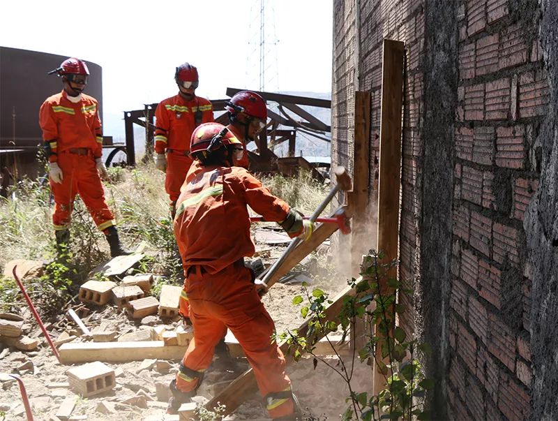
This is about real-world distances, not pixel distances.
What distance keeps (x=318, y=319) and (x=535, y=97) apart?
155 cm

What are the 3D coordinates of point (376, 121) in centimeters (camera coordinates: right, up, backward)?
(65, 59, -366)

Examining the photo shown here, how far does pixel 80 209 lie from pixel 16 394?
2.91 meters

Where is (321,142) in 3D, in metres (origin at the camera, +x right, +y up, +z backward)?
(4.60, 7.45, -60.00)

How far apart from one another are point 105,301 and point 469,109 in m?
4.49

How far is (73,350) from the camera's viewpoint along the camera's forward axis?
4.46 metres

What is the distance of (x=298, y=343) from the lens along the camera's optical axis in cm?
270

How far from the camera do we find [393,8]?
3016mm

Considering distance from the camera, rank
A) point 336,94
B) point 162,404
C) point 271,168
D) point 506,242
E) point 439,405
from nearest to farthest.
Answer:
point 506,242, point 439,405, point 162,404, point 336,94, point 271,168

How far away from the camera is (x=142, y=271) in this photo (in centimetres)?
613

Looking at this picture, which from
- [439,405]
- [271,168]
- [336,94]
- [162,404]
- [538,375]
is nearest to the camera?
[538,375]

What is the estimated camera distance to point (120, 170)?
1130 centimetres

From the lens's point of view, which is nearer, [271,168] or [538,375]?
[538,375]

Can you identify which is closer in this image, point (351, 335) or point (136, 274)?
point (351, 335)

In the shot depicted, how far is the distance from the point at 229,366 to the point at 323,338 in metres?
0.75

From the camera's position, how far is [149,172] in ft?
34.9

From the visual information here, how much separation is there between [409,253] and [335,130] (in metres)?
3.63

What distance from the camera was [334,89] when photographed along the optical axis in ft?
20.4

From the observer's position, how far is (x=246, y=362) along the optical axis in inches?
169

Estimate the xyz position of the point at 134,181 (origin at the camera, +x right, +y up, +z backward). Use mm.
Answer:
(-2503, 507, -9523)

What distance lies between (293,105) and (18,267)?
6.61 metres

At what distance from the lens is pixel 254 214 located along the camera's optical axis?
8.23 meters

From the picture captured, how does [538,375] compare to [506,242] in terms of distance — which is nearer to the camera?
[538,375]
